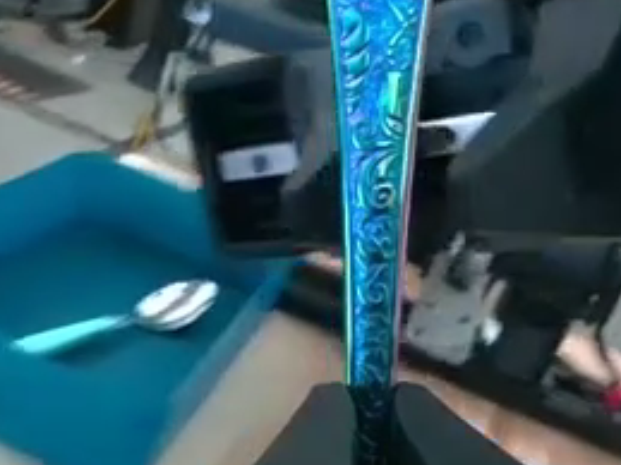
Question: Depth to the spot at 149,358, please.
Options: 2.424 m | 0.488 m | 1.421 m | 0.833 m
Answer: 0.488 m

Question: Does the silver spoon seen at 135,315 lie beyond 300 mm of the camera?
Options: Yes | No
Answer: Yes

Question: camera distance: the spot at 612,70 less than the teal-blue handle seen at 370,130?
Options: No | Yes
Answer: No

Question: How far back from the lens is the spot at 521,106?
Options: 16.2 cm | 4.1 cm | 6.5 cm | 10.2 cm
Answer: 16.2 cm

